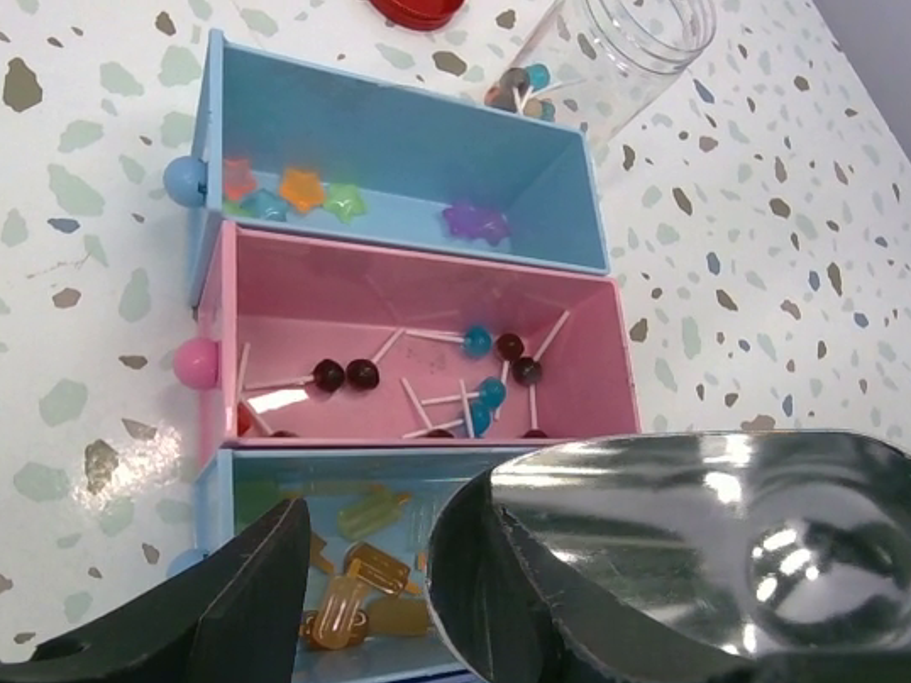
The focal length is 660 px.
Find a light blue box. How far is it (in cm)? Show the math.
Position in the image: (420, 153)
Edges: (167, 170), (583, 139)
Size in the image = √((583 - 167)² + (170 - 139)²) = 417 px
True size ≈ 18.3 cm
Distance = focal length × true size / size in the image = 660 × 18.3 / 417 = 29.0 cm
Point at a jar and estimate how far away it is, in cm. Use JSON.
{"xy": [605, 53], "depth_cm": 27.8}
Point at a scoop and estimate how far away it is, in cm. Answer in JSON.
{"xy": [683, 556], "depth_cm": 15.3}
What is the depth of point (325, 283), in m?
0.266
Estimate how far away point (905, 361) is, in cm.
49.3
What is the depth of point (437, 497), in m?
0.300
